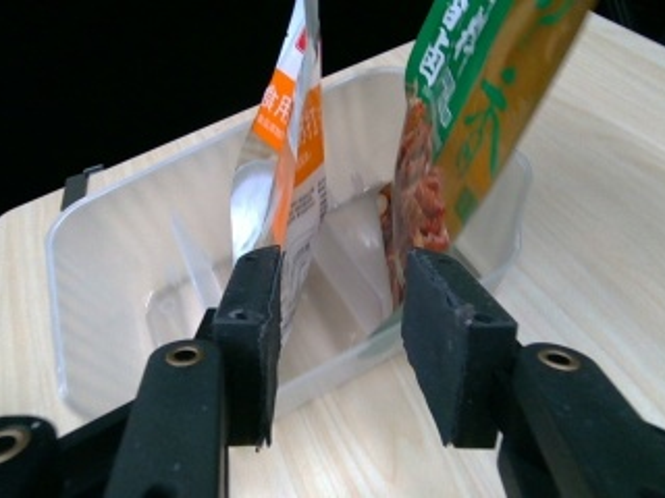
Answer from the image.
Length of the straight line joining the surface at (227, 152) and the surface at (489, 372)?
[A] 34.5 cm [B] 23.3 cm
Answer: [B]
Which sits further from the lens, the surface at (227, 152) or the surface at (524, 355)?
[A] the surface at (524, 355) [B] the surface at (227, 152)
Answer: [B]
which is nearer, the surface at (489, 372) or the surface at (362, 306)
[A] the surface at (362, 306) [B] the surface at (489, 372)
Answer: [B]
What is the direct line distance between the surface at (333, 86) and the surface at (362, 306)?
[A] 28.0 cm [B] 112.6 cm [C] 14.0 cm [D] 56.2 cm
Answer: [C]
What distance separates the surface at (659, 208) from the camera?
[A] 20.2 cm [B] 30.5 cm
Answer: [B]
